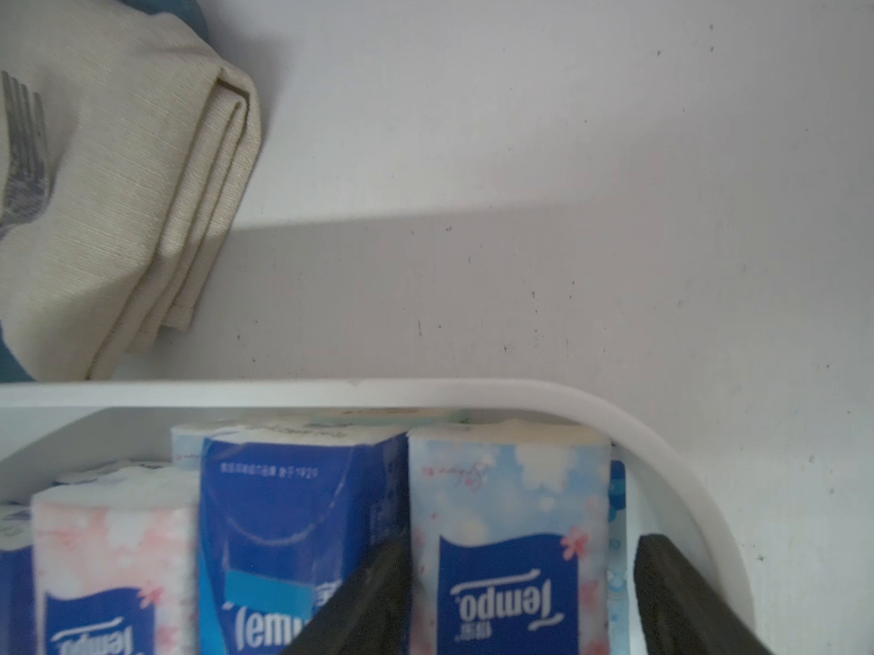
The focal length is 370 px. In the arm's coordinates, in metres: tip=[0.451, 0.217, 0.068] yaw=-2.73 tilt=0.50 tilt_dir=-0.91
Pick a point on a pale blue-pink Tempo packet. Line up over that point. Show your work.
Pale blue-pink Tempo packet: at (509, 499)
Going straight down, the gripper lands at: (509, 549)
Offset right in the picture ≈ 0.003 m
Offset up in the picture ≈ 0.021 m
Picture right, in the arm's axes = (cos(yaw), sin(yaw)) = (cos(-2.73), sin(-2.73)) = (-0.916, -0.400)
Picture up, in the arm's axes = (-sin(yaw), cos(yaw)) = (0.400, -0.916)
Move = offset right × picture right + offset up × picture up = 0.003 × (-0.916, -0.400) + 0.021 × (0.400, -0.916) = (0.006, -0.020) m
New position = tip + move = (0.451, 0.217) + (0.006, -0.020) = (0.457, 0.197) m
Length of the move = √(0.006² + (-0.020)²) = 0.021 m
Lined up to begin with (within 0.02 m)? 0.021 ≥ 0.02, so no
